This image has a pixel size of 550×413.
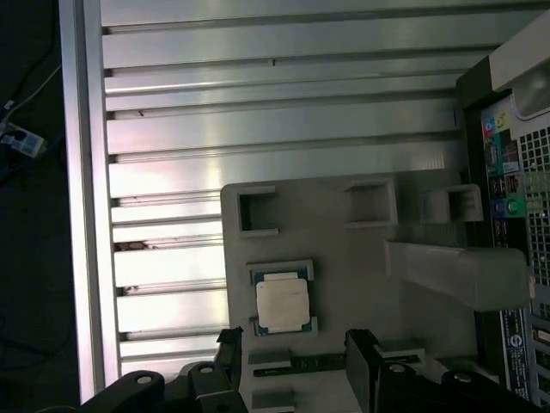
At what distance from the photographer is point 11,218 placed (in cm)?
108.1

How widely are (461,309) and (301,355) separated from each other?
0.489ft

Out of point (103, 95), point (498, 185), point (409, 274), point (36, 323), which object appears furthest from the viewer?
point (36, 323)

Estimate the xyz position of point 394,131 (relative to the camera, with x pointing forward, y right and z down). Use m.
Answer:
(0.311, 0.109, -0.073)

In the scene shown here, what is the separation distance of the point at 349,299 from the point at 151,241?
0.600 ft

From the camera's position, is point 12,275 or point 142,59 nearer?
point 142,59

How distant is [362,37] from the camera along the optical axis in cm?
31.3

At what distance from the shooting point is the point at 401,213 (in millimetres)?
302

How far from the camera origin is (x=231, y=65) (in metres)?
0.310

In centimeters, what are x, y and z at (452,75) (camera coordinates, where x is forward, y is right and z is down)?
(31.4, 16.6, -12.6)

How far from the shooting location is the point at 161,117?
0.306 meters

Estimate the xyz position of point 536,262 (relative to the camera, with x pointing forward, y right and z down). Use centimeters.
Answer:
(24.9, 19.4, 3.9)

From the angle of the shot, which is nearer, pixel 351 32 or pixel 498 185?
pixel 498 185

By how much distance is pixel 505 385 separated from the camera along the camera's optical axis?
287 mm

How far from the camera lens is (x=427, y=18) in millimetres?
315

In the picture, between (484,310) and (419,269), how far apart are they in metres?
0.074

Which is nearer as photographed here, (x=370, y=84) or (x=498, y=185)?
(x=498, y=185)

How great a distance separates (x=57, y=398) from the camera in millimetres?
1074

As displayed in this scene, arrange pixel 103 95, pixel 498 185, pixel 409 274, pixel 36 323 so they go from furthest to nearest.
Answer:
pixel 36 323
pixel 103 95
pixel 498 185
pixel 409 274

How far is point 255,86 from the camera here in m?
0.310

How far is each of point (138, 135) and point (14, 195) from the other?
3.477ft

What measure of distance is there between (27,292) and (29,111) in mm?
586

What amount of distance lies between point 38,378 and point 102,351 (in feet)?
3.502
